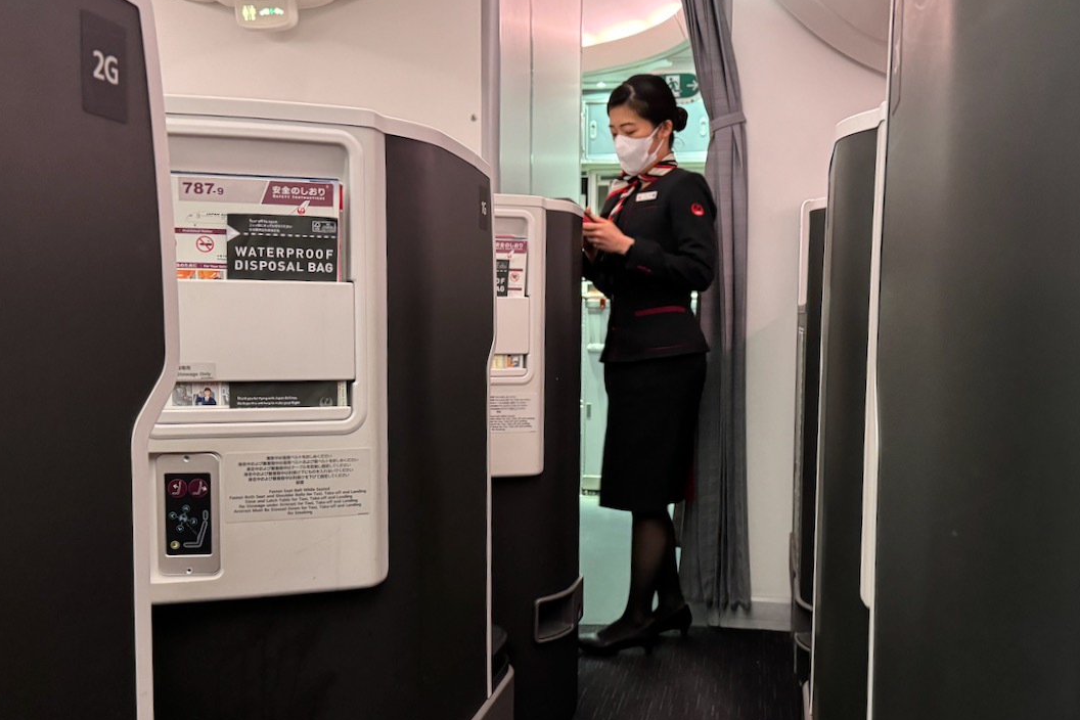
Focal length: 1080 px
larger camera distance the gray divider curtain seen at (719, 311) or the black blazer seen at (658, 268) - the gray divider curtain
the flight attendant seen at (651, 346) depth value - 9.9 ft
distance camera to the point at (363, 667) - 5.4 ft
the black blazer seen at (658, 268) / the gray divider curtain seen at (719, 311) distance - 1.7 ft
the point at (212, 510) depth (from camera) - 5.1 ft
sensor-to-point at (233, 304) distance - 5.0 ft
the point at (58, 204) distance from lens - 3.5 ft
